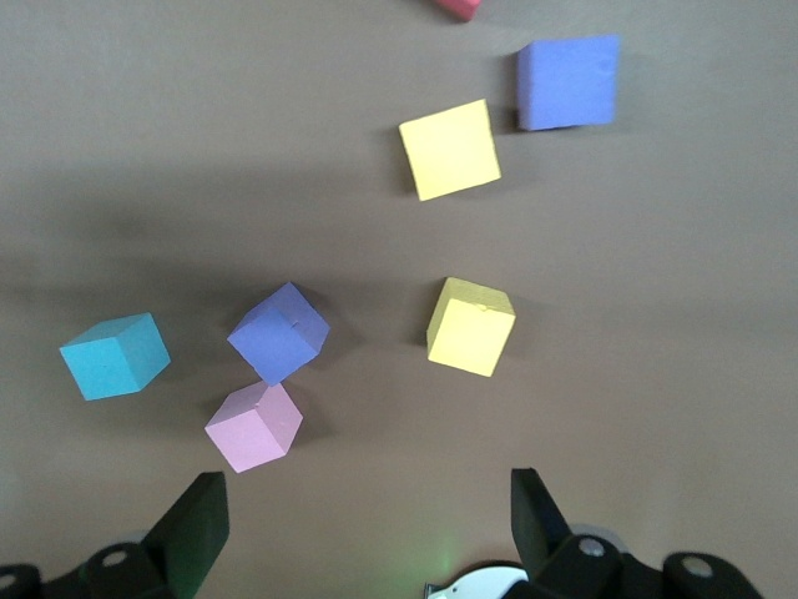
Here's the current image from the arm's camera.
How close are the fingertips to the purple block at (x=281, y=333), distance-wise? Use a full sentence.
The gap from the gripper tips to the purple block at (x=281, y=333) is around 10.8 inches.

How close are the fingertips to the yellow cube at (x=471, y=321), distance-wise? Use a full sentence.
The gap from the gripper tips to the yellow cube at (x=471, y=321) is around 10.3 inches.

How close are the fingertips to the pink block at (x=253, y=427), distance-wise? Use a full sentence.
The gap from the gripper tips to the pink block at (x=253, y=427) is around 13.0 inches.

